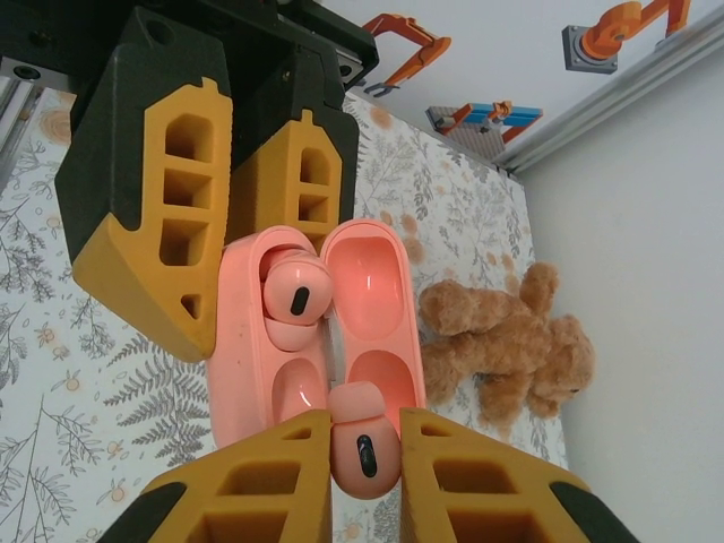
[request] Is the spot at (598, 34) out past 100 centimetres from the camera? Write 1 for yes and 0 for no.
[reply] 0
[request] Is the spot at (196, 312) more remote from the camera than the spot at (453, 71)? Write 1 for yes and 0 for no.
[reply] 0
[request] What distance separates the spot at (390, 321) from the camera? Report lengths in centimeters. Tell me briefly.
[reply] 11 centimetres, roughly.
